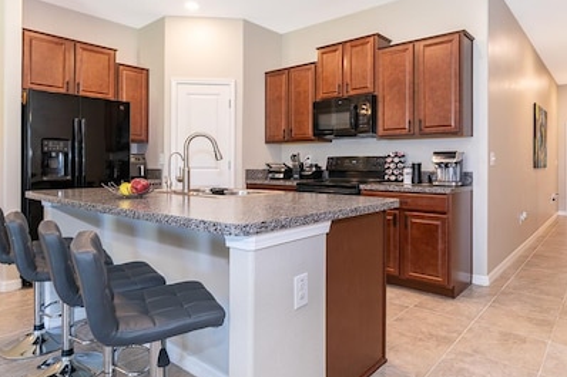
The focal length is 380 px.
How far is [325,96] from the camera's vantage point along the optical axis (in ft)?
13.9

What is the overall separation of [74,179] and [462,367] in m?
3.60

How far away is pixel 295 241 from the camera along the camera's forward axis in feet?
4.69

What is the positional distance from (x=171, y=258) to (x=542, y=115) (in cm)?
625

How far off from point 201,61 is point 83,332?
127 inches

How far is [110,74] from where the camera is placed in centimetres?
451

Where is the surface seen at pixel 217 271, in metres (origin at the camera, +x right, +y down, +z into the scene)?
(-0.32, 0.40, 1.91)

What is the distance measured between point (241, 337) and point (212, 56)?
4.09m

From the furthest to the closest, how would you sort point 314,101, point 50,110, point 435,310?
point 314,101 → point 50,110 → point 435,310

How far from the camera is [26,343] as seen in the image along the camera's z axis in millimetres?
2470

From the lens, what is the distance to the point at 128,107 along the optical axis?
169 inches

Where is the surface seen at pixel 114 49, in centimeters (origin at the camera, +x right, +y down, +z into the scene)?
(-208, -175, 475)

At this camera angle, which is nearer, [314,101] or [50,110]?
[50,110]

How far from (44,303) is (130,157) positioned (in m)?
2.30

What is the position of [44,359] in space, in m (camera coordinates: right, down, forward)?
(-1.35, 0.97, 2.33)

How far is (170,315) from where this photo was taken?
1335 millimetres

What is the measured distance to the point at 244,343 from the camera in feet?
4.34

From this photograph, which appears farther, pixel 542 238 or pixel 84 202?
pixel 542 238

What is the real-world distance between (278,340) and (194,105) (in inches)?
150

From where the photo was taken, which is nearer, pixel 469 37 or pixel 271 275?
pixel 271 275

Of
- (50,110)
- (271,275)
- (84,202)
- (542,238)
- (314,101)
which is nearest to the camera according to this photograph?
(271,275)

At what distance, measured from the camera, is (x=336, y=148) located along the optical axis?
460cm

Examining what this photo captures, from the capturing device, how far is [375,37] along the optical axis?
12.2 ft
